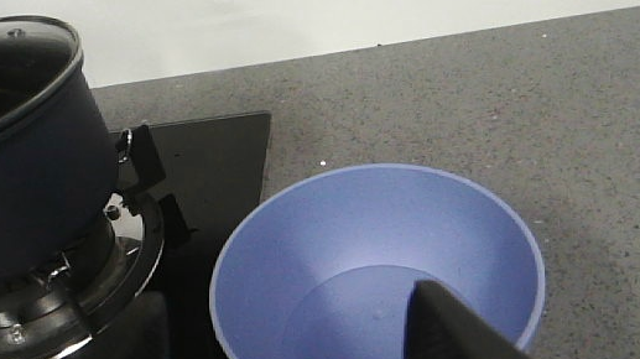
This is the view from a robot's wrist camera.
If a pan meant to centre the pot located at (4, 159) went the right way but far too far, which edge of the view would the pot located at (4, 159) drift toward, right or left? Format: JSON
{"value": "right"}

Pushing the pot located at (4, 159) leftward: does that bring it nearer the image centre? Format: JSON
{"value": "no"}

